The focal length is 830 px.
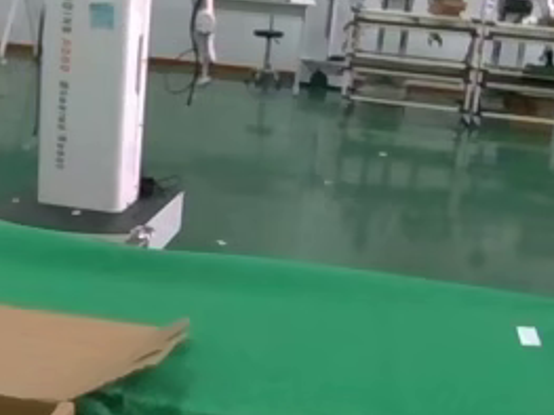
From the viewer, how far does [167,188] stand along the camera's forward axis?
299.1cm

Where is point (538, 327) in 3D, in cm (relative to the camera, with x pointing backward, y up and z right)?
(-72.9, -10.4, 22.6)

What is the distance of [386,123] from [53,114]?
11.499 feet

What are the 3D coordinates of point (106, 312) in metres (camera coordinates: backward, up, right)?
(-0.686, -0.088, -0.144)

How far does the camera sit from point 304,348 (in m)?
0.647

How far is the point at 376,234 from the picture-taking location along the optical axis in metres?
3.590

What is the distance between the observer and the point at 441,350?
2.184 feet

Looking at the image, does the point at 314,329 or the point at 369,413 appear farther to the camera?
the point at 314,329

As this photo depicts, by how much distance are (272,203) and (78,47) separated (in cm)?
160.0

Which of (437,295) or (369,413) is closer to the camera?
(369,413)

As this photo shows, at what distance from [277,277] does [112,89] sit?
183.7cm

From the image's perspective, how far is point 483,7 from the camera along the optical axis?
6.297 metres

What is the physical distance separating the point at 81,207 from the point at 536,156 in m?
3.475

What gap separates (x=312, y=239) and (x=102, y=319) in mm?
2809

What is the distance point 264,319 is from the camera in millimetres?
696

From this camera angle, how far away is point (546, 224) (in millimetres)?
3933

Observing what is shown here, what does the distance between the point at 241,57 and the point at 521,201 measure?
3.098 m

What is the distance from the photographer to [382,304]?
74.3 cm

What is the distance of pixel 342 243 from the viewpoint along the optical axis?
3424 mm

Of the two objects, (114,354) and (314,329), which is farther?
(314,329)

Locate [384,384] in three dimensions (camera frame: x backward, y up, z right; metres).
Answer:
(-0.606, -0.129, 0.077)
